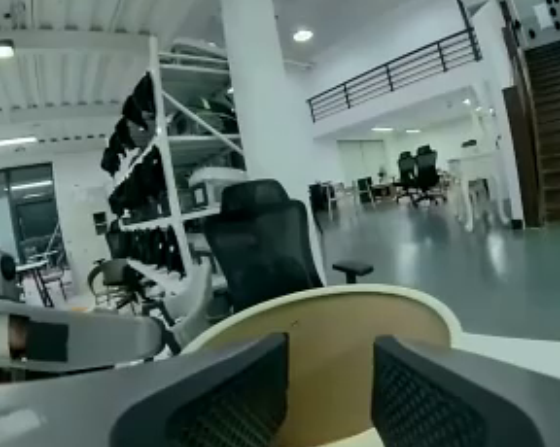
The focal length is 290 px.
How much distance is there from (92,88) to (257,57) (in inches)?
125.14

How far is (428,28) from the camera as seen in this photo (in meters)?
4.38

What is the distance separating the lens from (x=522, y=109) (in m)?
1.85

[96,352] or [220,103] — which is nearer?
[96,352]

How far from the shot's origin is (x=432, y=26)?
170.44 inches

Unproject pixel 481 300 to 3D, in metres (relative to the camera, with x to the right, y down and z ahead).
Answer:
(1.065, 0.443, 1.350)

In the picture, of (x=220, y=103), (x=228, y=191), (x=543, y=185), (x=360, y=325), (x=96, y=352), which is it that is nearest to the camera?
(x=96, y=352)

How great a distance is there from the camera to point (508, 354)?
30.8 cm

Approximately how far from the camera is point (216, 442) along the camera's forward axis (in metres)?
0.07

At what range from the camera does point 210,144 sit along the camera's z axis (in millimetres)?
1724

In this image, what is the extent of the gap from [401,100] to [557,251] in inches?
170.53

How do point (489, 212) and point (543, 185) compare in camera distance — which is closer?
point (543, 185)

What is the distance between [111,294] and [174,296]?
92.83 inches

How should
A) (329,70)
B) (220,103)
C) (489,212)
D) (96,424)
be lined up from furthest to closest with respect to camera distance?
(329,70) > (489,212) > (220,103) > (96,424)

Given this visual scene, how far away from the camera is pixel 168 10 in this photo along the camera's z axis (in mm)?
2212

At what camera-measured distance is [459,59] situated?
4.17 m

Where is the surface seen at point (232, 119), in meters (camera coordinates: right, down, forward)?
(-0.291, -0.605, 1.679)

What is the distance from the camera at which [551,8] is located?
111.85 inches

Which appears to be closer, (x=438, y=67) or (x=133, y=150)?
(x=133, y=150)

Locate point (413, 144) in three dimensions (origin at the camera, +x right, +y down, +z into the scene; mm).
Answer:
(2508, -1488, 5071)

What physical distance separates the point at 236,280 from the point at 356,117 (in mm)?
5046

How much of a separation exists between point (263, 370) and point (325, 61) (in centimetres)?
674.5

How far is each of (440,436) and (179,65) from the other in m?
1.85
